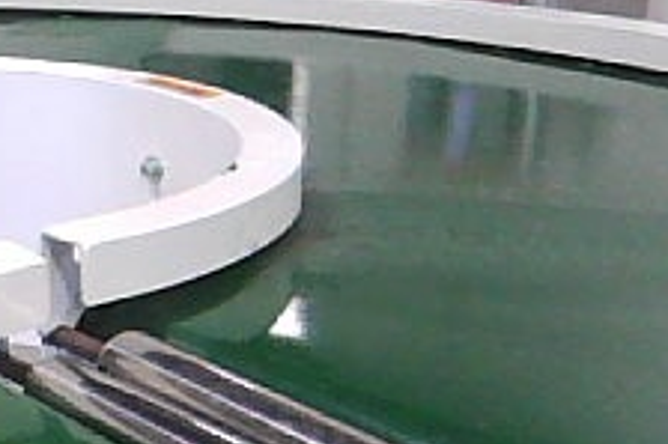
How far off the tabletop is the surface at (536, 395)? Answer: It's 0.0 inches up.
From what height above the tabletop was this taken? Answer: The camera is at 9.9 inches.
